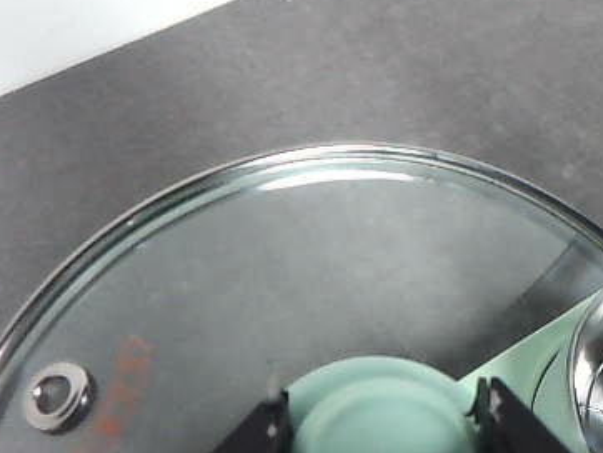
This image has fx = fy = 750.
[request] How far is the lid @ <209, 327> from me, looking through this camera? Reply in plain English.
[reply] The distance between the lens and the lid @ <209, 327> is 164 millimeters.
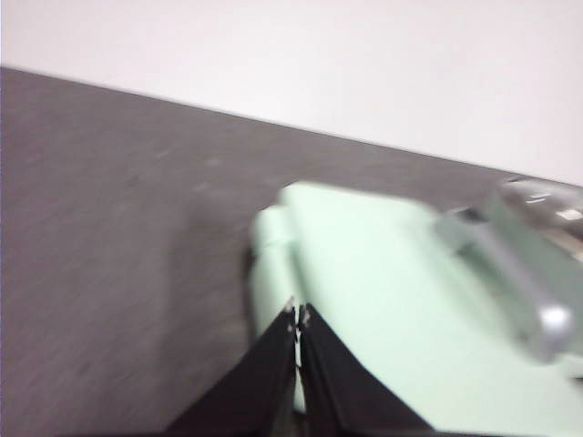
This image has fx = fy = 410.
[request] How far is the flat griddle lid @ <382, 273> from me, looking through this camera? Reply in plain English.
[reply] The distance between the lens and the flat griddle lid @ <382, 273> is 305 millimeters.
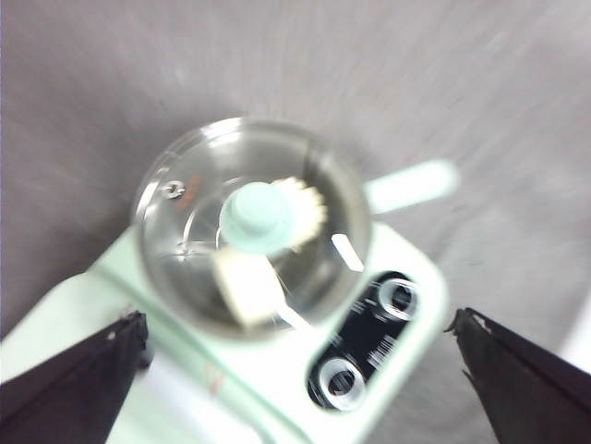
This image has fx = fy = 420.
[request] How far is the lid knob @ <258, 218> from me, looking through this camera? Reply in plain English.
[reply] The distance between the lens and the lid knob @ <258, 218> is 234 millimeters.
